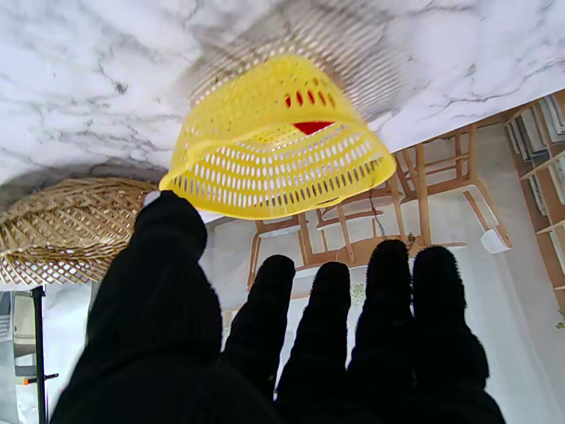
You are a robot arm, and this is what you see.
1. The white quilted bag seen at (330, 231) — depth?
not in view
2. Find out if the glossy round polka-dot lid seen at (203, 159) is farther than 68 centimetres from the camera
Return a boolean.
not in the image
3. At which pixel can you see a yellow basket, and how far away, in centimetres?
(262, 159), 34.0 centimetres
